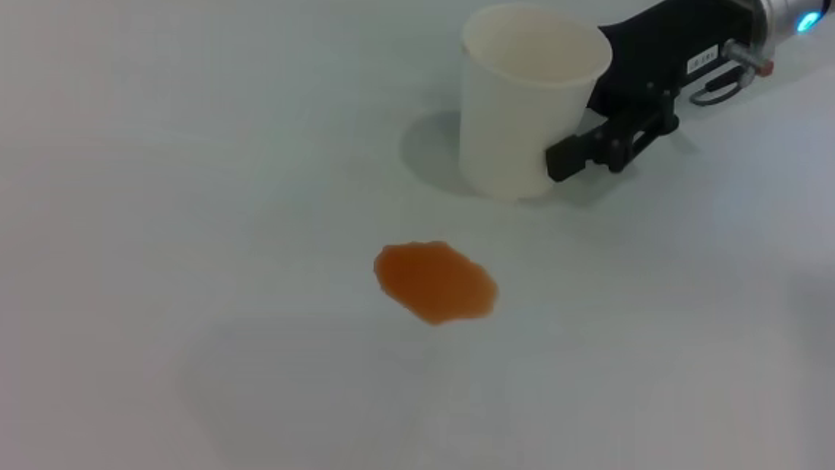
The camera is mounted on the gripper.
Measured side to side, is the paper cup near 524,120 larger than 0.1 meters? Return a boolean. False
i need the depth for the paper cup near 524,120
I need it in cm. About 41.3 centimeters
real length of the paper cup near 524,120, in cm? About 9.6 centimeters
